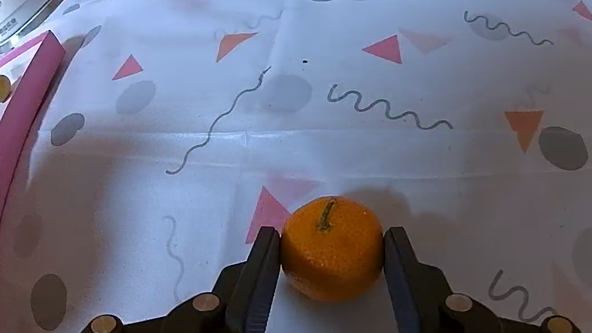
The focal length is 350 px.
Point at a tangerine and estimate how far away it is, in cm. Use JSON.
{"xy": [330, 258], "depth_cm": 10.9}
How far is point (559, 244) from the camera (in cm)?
12.6
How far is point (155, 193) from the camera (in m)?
0.160
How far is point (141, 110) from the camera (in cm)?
19.6
